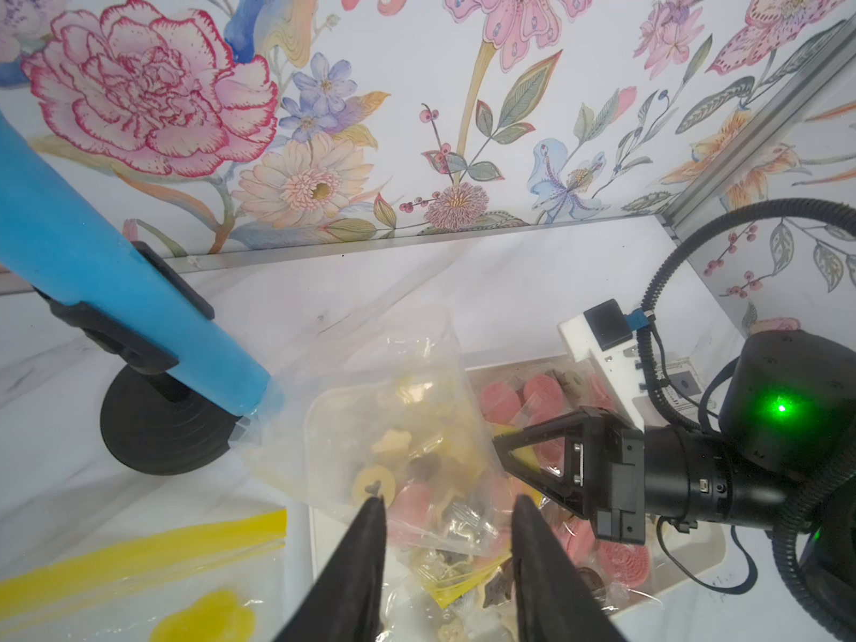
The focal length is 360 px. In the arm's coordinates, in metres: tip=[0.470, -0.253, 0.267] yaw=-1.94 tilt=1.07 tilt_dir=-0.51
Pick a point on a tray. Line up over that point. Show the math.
Tray: at (325, 583)
Spot straight below the gripper: (371, 550)
Offset right in the image: about -0.029 m
Offset up in the image: about -0.013 m
Image right, in the arm's axes = (cos(yaw), sin(yaw)) = (cos(-1.94), sin(-1.94)) = (-0.361, -0.933)
Image up, in the arm's axes = (-sin(yaw), cos(yaw)) = (0.933, -0.361)
Move = offset right * image right + offset up * image up = -0.029 * (-0.361, -0.933) + (-0.013) * (0.933, -0.361) = (-0.002, 0.032) m
New position = tip + move = (0.470, -0.253) + (-0.002, 0.032) = (0.468, -0.221) m
Length of the move = sqrt((-0.002)^2 + 0.032^2) = 0.032 m
Lined up before the move (within 0.02 m)? 0.032 >= 0.02, so no
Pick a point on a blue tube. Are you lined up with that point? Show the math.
Blue tube: at (80, 250)
Spot straight below the gripper: (371, 550)
Offset right in the image: about -0.139 m
Offset up in the image: about 0.085 m
Image right, in the arm's axes = (cos(yaw), sin(yaw)) = (cos(-1.94), sin(-1.94)) = (-0.361, -0.933)
Image up, in the arm's axes = (-sin(yaw), cos(yaw)) = (0.933, -0.361)
Move = offset right * image right + offset up * image up = -0.139 * (-0.361, -0.933) + 0.085 * (0.933, -0.361) = (0.129, 0.099) m
New position = tip + move = (0.470, -0.253) + (0.129, 0.099) = (0.599, -0.154) m
Length of the move = sqrt(0.129^2 + 0.099^2) = 0.163 m
Lined up (within 0.02 m)? 0.163 >= 0.02, so no
